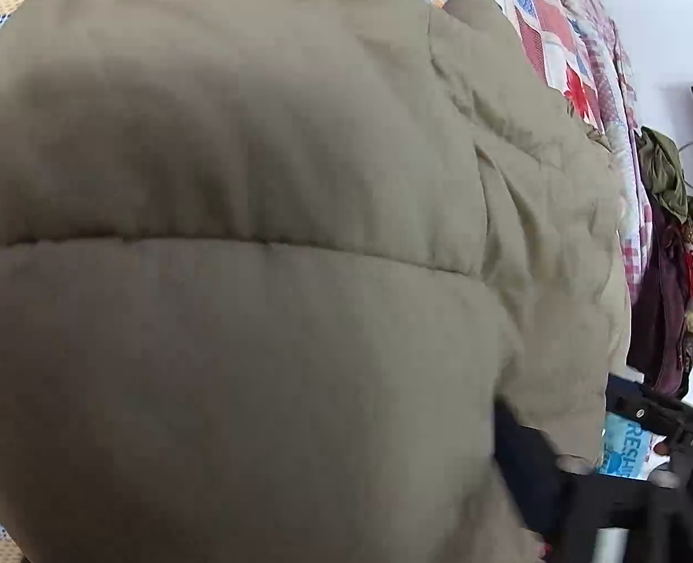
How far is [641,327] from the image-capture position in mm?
555

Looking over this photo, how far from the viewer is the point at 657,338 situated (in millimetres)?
526

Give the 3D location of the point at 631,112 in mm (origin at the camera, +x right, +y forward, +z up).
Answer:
(797, 642, 505)

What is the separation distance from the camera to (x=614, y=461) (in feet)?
2.341

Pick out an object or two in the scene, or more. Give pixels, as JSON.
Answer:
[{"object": "fabric", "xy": [251, 311]}]

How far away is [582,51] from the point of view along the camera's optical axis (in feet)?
1.843

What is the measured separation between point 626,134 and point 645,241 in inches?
11.46

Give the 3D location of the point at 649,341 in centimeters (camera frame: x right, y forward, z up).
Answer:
(67.0, 53.7, -12.1)

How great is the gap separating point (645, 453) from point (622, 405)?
93.0cm

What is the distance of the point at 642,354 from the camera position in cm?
54.3

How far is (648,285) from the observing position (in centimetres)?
56.5

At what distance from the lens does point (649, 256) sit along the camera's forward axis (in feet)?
1.893

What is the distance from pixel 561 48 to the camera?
1.368 ft
